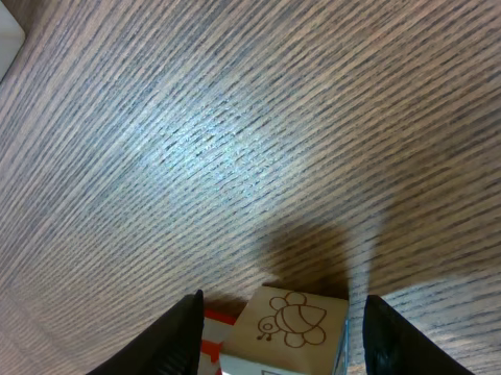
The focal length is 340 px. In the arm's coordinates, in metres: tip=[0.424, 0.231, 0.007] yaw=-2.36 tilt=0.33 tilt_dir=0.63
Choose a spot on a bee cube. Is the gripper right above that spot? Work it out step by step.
Bee cube: pixel (287, 340)
Spot straight below the gripper: (298, 277)
Gap right in the picture: about 0.004 m
Gap up in the picture: about -0.006 m
Picture right, in the arm's axes = (cos(yaw), sin(yaw)) = (cos(-2.36), sin(-2.36)) = (-0.710, -0.704)
Picture up, in the arm's axes = (-sin(yaw), cos(yaw)) = (0.704, -0.710)
Move = gap right * picture right + gap up * picture up = 0.004 * (-0.710, -0.704) + (-0.006) * (0.704, -0.710) = (-0.007, 0.001) m
New position = tip + move = (0.424, 0.231) + (-0.007, 0.001) = (0.417, 0.232) m
Length of the move = sqrt((-0.007)^2 + 0.001^2) = 0.007 m
Lined up (within 0.02 m)? 0.007 < 0.02, so yes
